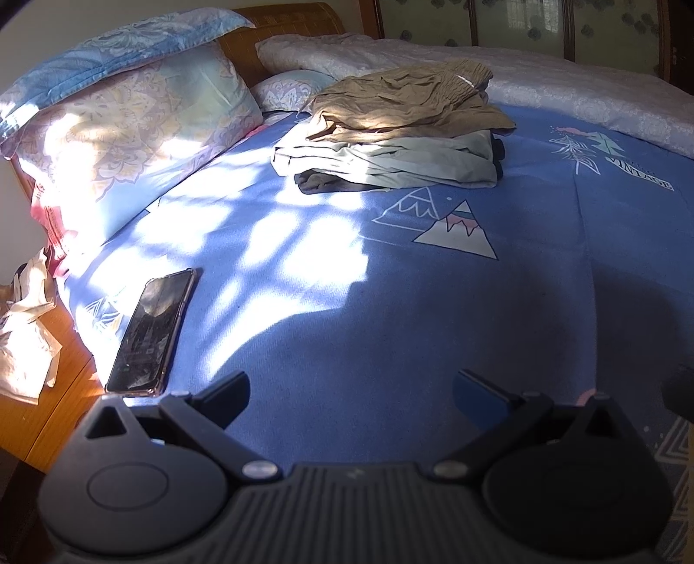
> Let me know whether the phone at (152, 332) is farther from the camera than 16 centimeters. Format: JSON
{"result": true}
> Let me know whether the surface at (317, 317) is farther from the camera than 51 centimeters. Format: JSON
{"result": false}
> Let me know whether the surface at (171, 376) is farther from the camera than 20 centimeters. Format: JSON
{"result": true}
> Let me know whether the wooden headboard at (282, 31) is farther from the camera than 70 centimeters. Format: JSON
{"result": true}
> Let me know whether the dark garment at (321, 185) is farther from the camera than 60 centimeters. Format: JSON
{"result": false}
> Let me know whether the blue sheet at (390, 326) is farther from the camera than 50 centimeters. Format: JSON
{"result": false}
